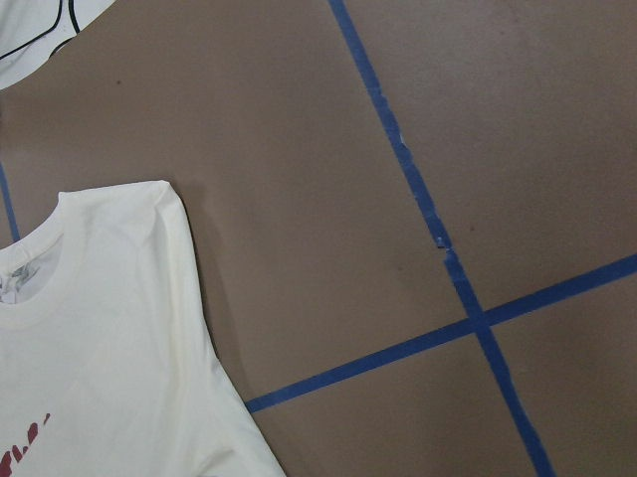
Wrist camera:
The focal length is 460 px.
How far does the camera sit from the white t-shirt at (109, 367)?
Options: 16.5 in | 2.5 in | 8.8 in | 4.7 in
16.5 in
